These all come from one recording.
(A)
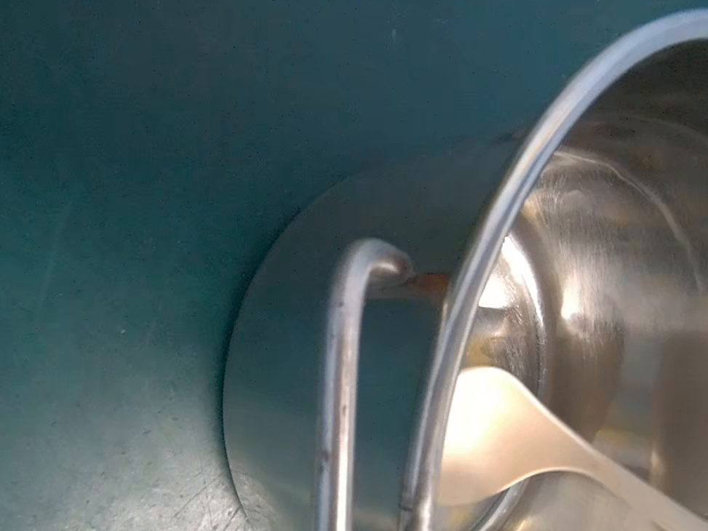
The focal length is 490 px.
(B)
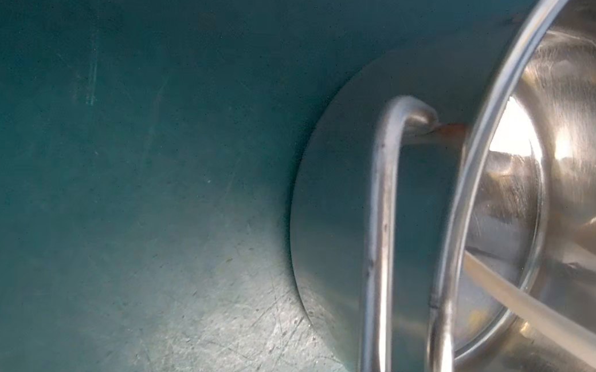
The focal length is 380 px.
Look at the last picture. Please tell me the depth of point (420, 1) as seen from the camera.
260 mm.
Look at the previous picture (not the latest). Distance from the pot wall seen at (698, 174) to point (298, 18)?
198 mm.
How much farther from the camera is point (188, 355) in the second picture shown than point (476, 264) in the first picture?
156 mm.
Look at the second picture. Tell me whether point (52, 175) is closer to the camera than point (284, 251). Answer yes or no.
Yes.
